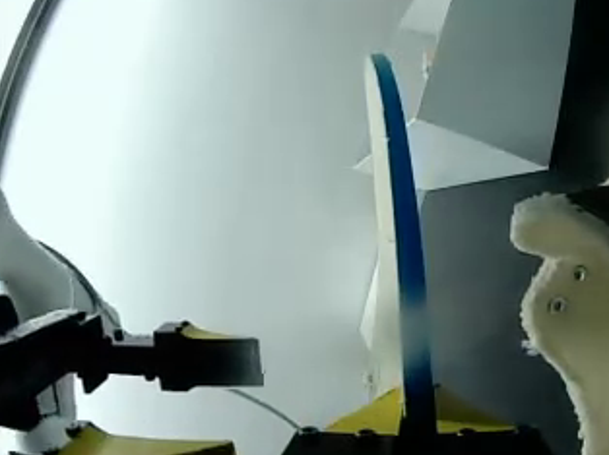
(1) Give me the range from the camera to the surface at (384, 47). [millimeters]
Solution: 1550 millimeters
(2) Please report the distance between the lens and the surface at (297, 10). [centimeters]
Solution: 152.8 centimeters
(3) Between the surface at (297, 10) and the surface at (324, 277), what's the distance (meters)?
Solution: 1.099 meters
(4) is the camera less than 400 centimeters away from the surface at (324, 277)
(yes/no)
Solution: yes
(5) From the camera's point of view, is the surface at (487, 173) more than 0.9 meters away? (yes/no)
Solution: no
